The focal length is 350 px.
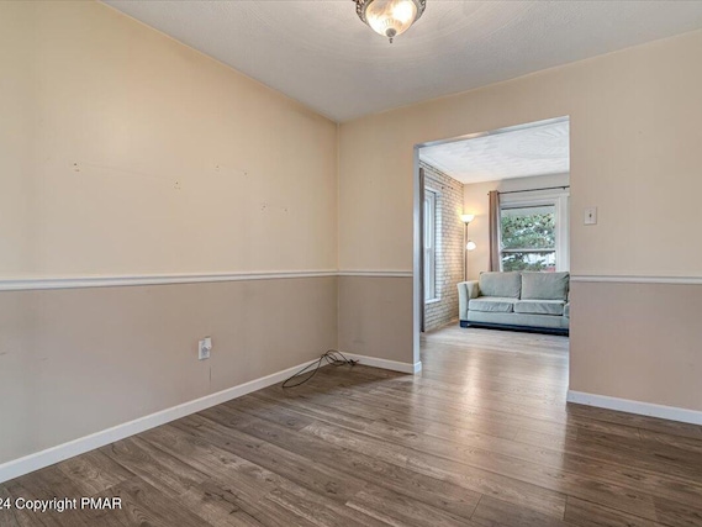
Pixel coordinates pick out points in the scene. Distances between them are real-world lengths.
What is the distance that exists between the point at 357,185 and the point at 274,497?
2.75 metres

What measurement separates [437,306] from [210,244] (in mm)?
3933

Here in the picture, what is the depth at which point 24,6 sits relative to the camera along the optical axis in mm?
1719

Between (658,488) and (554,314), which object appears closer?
(658,488)

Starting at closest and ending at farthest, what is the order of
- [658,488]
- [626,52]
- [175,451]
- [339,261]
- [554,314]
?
1. [658,488]
2. [175,451]
3. [626,52]
4. [339,261]
5. [554,314]

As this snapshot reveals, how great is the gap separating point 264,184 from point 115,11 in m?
1.33

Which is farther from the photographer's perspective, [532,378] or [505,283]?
[505,283]

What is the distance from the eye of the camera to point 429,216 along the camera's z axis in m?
5.61

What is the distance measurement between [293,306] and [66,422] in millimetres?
1673

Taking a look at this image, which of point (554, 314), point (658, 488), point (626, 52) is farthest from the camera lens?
point (554, 314)

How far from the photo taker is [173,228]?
2.29m

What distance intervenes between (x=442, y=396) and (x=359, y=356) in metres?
1.07

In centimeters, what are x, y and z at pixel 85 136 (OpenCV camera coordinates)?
(-142, -68, 192)

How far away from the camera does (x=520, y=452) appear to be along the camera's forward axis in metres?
1.84

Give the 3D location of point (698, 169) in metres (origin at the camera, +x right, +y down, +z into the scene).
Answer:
(2.14, -0.58, 2.12)

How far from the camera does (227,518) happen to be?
4.60 ft

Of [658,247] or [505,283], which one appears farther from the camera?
[505,283]

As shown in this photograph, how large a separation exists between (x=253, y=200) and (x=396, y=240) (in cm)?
133

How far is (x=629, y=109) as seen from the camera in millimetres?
2318

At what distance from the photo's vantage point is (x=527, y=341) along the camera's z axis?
4464 mm

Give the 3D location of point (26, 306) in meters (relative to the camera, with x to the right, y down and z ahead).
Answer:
(-1.56, 0.21, 1.73)

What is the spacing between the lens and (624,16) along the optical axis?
6.54ft

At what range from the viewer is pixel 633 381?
2.31 metres
